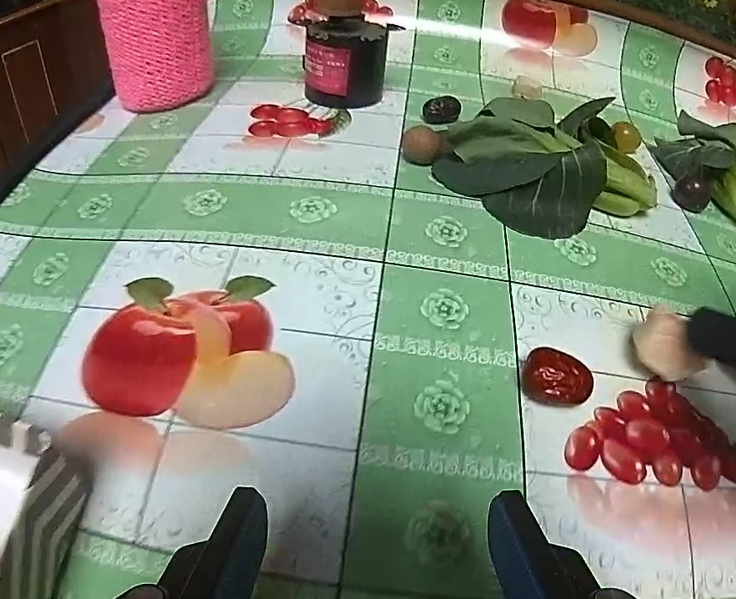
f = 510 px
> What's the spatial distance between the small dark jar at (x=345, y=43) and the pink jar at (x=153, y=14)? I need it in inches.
5.2 inches
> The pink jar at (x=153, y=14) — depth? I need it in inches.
11.2 inches
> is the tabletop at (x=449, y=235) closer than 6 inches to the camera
Nope
